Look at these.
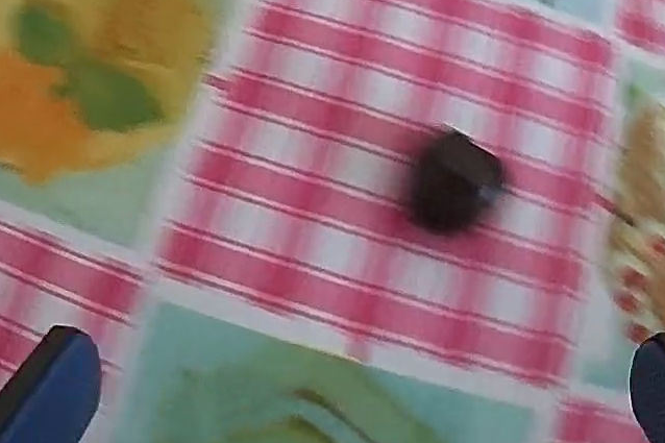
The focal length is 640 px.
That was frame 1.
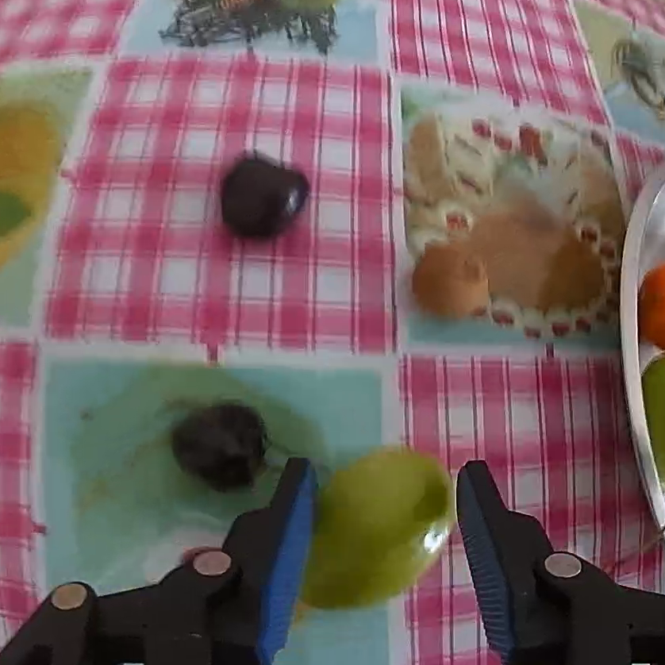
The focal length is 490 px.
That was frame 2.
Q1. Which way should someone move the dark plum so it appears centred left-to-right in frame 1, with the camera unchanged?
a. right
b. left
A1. b

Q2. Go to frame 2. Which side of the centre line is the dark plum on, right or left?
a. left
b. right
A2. a

